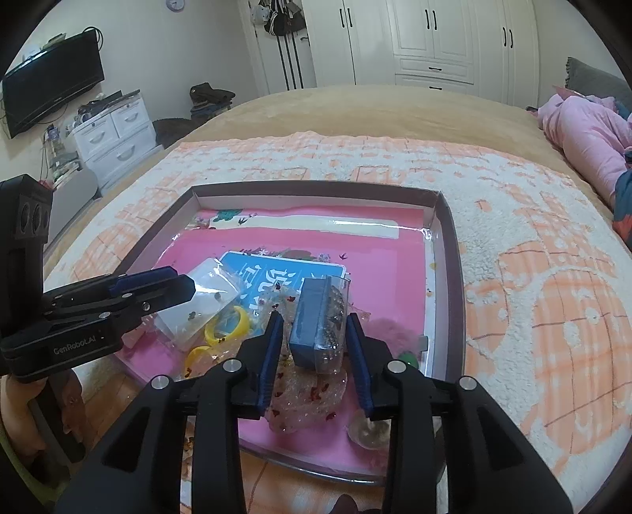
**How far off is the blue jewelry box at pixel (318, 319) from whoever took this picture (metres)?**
0.104 metres

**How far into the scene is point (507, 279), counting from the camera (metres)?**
0.158 metres

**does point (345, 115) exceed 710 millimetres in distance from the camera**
No

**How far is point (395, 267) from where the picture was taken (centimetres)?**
19.3 centimetres

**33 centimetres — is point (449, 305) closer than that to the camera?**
Yes

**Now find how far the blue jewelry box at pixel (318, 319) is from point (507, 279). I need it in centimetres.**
17.2 centimetres

